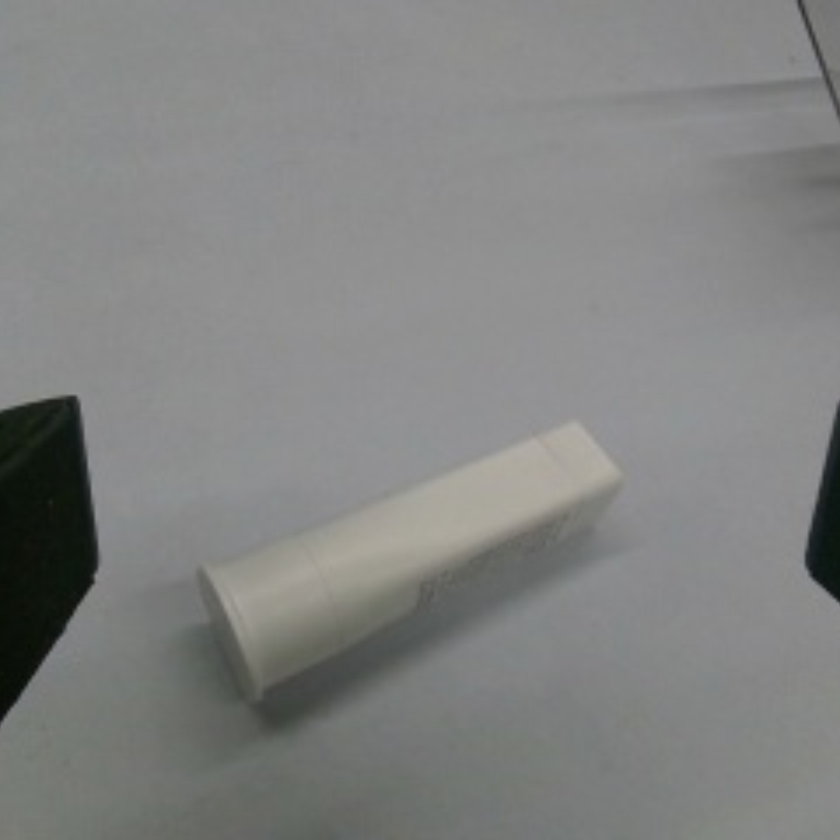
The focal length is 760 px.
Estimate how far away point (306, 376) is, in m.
0.20
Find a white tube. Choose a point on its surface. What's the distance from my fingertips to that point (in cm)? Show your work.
Where the fingertips would meet: pixel (471, 463), depth ~ 11.2 cm
White tube: pixel (323, 586), depth ~ 14.2 cm
Ahead = object depth - fingertip depth = 14.2 - 11.2 = 3.0 cm
Right of the fingertips ~ -2.5 cm
Down from the fingertips ~ 2.5 cm
Distance = sqrt(ahead**2 + right**2 + down**2) = sqrt(3.0**2 + (-2.5)**2 + 2.5**2) = 4.6 cm
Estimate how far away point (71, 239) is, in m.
0.22
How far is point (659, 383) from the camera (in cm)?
21.2
